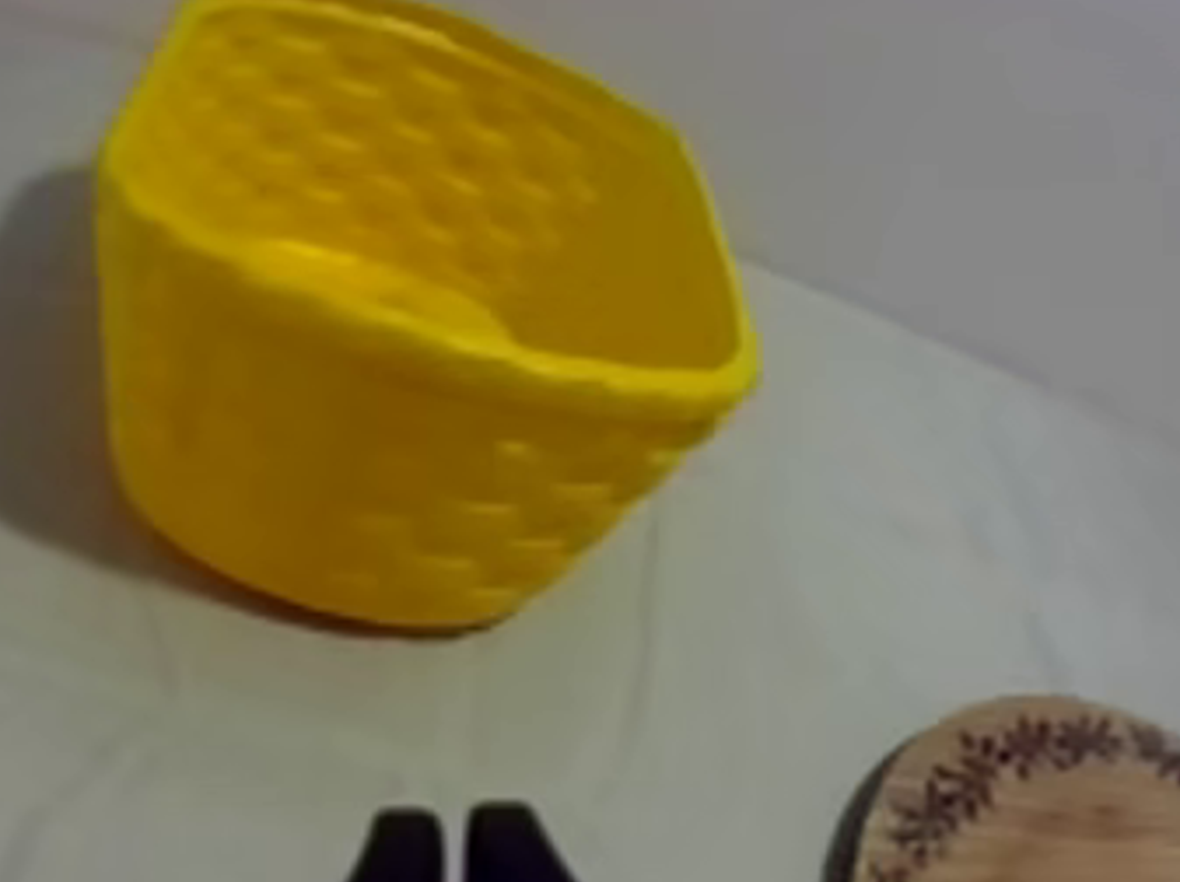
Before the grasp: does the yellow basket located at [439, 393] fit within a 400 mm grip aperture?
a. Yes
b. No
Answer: a. Yes
